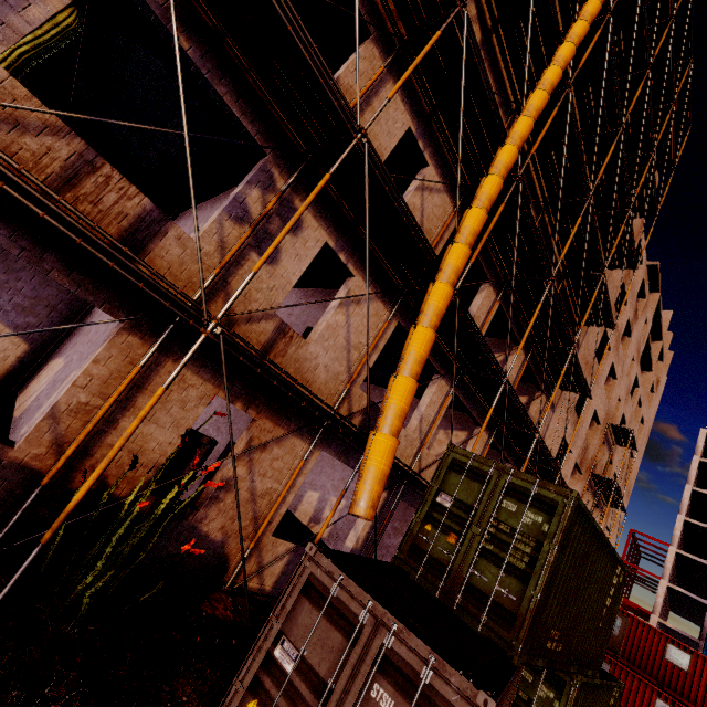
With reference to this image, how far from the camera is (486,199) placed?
23.7ft

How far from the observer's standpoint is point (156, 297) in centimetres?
427

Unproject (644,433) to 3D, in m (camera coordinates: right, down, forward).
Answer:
(31.93, 8.79, 38.78)

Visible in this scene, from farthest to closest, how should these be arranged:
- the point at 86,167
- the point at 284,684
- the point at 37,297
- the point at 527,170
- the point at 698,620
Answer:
the point at 698,620 → the point at 527,170 → the point at 37,297 → the point at 86,167 → the point at 284,684

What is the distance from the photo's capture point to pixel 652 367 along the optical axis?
120ft

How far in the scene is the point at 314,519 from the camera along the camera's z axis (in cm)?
1666

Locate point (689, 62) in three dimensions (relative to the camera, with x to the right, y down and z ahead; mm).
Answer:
(18808, -16276, 19766)

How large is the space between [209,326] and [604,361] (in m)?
27.7

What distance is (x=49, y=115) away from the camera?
4.68 meters

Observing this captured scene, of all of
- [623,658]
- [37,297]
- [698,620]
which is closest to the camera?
[37,297]

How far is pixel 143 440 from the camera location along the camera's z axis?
6.02 m

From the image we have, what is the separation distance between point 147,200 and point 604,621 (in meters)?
12.7

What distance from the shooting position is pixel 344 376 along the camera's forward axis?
28.8 ft

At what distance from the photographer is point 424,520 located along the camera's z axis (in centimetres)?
692

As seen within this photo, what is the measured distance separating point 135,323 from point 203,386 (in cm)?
158

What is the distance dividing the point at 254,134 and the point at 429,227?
210 inches

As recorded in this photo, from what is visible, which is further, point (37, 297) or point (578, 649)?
point (37, 297)

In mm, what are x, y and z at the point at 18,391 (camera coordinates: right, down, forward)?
(-10173, 1156, 10727)

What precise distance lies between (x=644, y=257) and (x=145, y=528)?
3458cm

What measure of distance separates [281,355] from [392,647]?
17.3 feet

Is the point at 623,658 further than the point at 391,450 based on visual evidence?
Yes

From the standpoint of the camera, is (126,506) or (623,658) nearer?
(126,506)

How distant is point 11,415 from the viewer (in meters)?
8.83
